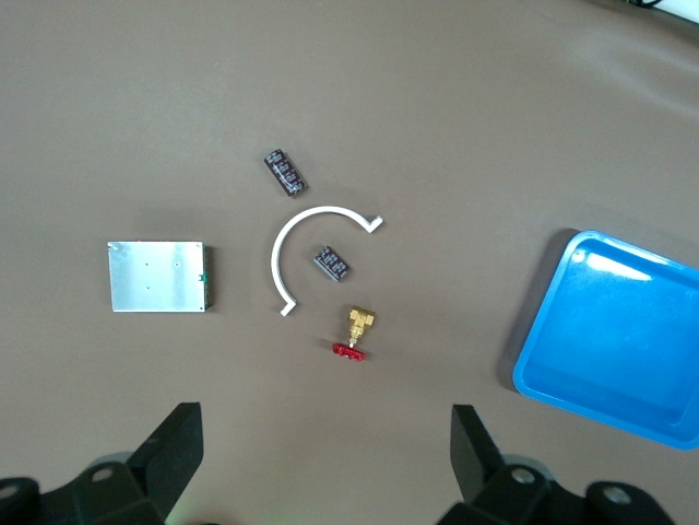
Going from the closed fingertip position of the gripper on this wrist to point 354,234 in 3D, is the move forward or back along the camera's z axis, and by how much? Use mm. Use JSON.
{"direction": "forward", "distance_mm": 458}

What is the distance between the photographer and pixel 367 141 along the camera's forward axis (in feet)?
1.989

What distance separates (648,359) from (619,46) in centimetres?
47.3

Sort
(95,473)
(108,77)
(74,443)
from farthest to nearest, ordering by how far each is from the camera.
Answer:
(74,443), (108,77), (95,473)

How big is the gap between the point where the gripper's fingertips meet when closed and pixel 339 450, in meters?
0.550

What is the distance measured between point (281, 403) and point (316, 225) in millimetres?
277

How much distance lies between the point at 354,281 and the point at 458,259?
0.520ft

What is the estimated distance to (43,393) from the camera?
63.5cm

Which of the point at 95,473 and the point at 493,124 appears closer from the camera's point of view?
the point at 95,473

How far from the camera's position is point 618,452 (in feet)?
2.244

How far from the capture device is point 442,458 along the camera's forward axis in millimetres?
674

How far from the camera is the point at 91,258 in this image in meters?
0.613

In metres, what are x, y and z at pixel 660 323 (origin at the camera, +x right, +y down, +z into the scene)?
(0.480, 0.088, 0.655)

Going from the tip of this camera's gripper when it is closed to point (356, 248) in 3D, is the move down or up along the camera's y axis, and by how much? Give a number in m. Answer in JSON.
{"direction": "up", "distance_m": 0.089}

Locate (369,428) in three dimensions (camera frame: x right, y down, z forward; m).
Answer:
(0.026, 0.252, 0.662)

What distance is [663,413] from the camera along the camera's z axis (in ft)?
2.213

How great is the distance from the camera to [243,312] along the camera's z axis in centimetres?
63.2

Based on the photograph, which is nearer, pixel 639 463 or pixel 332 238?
pixel 332 238

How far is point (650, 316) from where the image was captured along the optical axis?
0.653 metres

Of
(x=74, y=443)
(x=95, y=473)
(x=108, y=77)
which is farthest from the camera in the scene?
(x=74, y=443)

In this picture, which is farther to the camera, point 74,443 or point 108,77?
point 74,443

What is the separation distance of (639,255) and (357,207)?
41.6cm

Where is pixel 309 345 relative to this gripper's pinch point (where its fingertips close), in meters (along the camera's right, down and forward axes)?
(-0.055, 0.056, 0.478)

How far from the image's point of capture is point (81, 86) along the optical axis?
58.2 cm

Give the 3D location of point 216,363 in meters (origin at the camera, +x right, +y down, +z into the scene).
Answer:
(-0.206, 0.146, 0.640)

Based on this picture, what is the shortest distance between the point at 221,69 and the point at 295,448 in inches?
22.56

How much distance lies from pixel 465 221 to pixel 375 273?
0.508ft
